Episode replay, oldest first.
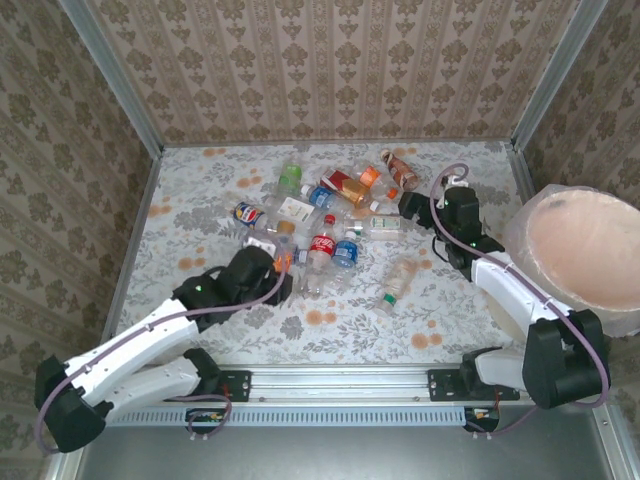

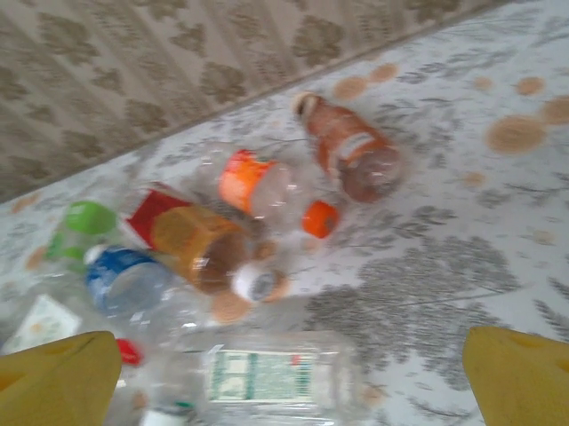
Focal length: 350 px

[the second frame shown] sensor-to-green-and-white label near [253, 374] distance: 21.3 centimetres
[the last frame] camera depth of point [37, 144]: 58.3 centimetres
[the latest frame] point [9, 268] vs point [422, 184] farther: point [9, 268]
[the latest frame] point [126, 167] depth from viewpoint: 52.5 centimetres
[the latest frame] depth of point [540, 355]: 7.2 centimetres
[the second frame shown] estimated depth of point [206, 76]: 47.5 centimetres
